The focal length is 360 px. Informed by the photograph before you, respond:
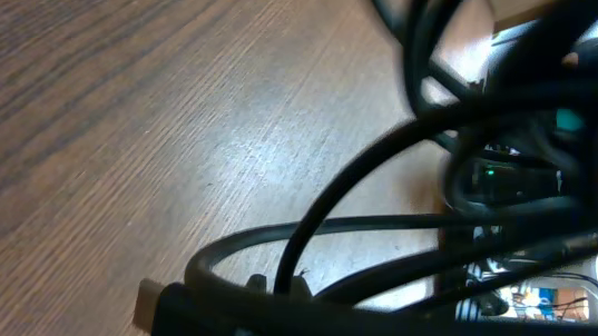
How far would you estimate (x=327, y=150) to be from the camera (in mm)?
267

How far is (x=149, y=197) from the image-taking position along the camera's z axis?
0.16 meters

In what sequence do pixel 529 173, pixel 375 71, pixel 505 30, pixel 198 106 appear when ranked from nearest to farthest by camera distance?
pixel 198 106
pixel 375 71
pixel 529 173
pixel 505 30

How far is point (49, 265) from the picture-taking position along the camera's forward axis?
0.13 meters

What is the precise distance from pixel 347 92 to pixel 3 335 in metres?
0.26

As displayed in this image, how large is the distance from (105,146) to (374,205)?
0.700 ft

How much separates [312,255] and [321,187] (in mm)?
47

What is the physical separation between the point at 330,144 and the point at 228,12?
0.11 meters

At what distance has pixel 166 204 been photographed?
16.8cm

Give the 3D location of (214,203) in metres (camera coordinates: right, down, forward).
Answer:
(-0.044, 0.018, 0.187)

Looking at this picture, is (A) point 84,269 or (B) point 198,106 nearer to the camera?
(A) point 84,269

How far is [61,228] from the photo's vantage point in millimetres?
134

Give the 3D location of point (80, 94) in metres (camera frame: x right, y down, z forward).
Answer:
(-0.092, -0.031, 0.147)

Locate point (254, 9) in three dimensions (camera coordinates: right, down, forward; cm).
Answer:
(-2.9, -10.3, 23.4)

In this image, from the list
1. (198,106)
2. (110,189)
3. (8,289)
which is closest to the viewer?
(8,289)

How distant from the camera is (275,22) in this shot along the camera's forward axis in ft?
0.81

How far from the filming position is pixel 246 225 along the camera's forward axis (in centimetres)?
20.0

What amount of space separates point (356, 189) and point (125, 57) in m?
0.19

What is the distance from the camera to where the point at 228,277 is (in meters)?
0.19

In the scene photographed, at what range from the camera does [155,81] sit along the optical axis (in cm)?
17.4

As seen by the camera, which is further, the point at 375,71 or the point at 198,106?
the point at 375,71

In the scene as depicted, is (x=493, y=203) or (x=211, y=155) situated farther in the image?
(x=493, y=203)

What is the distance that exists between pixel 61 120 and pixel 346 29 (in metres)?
0.24
